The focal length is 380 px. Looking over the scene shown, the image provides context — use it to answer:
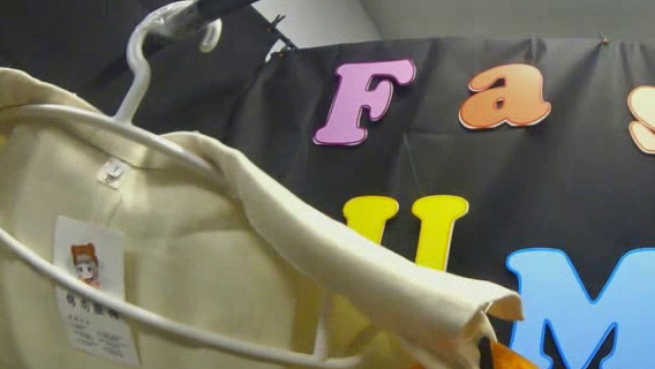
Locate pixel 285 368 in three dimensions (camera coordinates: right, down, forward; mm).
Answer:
(-30, 102, 168)

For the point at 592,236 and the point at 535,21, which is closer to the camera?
the point at 592,236

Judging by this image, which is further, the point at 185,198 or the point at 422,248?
the point at 422,248

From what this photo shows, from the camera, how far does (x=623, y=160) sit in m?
0.576

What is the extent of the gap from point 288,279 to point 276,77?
117.3 centimetres

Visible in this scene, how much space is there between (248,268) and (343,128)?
84.3 cm

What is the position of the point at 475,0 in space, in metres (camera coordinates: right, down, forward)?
(0.866, -1.406, 2.034)

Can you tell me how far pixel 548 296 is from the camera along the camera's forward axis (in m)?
0.562

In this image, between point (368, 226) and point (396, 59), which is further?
point (396, 59)

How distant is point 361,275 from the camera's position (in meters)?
0.126

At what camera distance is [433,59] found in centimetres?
97.2

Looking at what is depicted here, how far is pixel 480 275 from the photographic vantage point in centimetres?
65.5

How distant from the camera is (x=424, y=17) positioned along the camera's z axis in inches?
93.26

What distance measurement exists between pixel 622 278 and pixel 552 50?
27.94 inches

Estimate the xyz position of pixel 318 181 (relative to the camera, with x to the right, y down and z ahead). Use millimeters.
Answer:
(-23, -8, 963)

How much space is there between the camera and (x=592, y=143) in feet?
2.070

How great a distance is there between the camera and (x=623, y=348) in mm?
437

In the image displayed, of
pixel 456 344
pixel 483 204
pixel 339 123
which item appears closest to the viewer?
pixel 456 344

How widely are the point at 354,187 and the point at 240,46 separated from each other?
0.771 m

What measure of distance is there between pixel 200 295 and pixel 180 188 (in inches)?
2.36

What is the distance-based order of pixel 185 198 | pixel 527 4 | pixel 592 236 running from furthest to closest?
1. pixel 527 4
2. pixel 592 236
3. pixel 185 198

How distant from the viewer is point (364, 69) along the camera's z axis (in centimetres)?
106.9

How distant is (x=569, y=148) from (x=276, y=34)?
3.887ft
